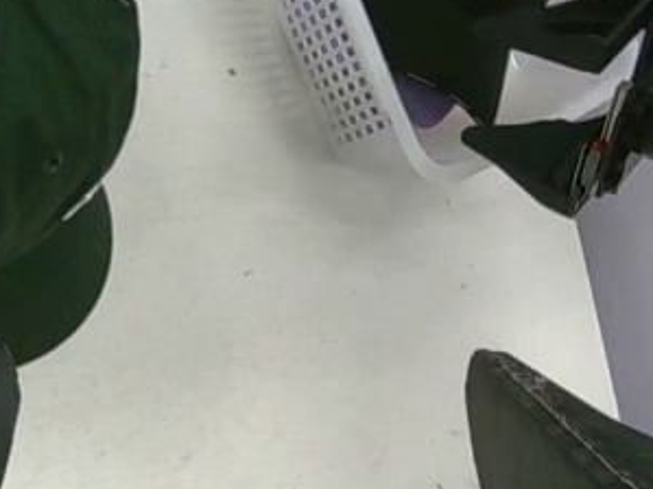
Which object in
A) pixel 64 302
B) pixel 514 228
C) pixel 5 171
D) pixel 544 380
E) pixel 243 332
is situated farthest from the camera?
pixel 514 228

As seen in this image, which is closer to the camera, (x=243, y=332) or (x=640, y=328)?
(x=243, y=332)

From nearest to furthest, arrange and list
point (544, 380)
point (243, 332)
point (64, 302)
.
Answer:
point (544, 380) → point (64, 302) → point (243, 332)

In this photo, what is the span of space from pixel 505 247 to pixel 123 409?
1.333 ft

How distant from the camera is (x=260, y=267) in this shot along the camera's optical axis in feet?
1.923

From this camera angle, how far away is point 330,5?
1.883 feet

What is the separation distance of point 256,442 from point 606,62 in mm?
310

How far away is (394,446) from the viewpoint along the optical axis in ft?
2.100

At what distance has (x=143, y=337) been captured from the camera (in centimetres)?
51.5

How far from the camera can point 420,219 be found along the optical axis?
70.7 centimetres

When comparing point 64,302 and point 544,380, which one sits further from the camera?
point 64,302

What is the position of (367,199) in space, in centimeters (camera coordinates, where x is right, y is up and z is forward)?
(3.1, 3.4, 67.1)

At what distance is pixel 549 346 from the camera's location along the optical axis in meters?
0.795

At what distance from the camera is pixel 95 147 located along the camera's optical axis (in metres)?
0.285

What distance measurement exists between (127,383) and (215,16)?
26.4 cm

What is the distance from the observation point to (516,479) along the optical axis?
123 mm

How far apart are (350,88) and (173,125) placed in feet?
0.401

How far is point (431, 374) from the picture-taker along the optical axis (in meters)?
0.681

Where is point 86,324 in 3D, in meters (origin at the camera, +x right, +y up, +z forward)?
(-0.141, -0.047, 0.493)

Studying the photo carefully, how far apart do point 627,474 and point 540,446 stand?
2.0 centimetres

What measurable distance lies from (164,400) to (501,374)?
1.348ft

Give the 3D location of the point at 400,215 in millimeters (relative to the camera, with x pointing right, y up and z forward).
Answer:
(58, 23, 692)

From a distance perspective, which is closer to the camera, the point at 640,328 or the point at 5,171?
the point at 5,171
